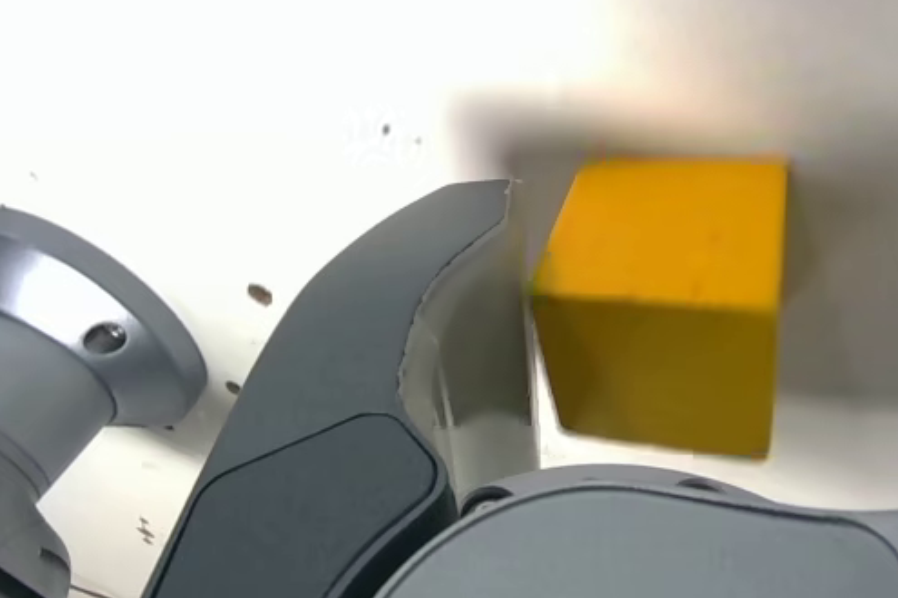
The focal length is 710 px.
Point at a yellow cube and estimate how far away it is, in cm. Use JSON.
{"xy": [657, 278], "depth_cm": 11.3}
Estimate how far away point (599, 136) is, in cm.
14.2
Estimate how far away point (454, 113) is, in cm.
14.9
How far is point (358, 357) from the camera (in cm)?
8.1
